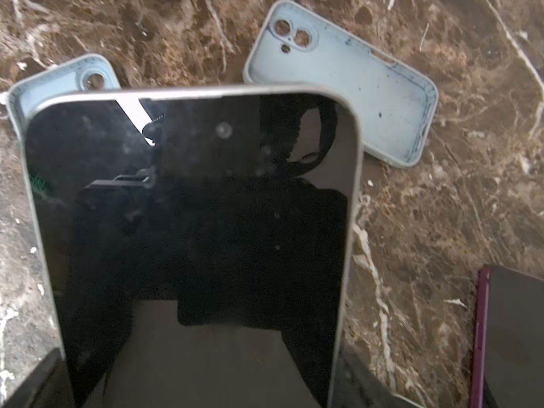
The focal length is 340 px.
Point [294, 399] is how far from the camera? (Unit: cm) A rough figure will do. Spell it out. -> nine centimetres
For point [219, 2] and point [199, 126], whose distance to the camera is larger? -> point [219, 2]
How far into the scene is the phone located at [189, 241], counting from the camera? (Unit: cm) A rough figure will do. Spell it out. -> seven centimetres
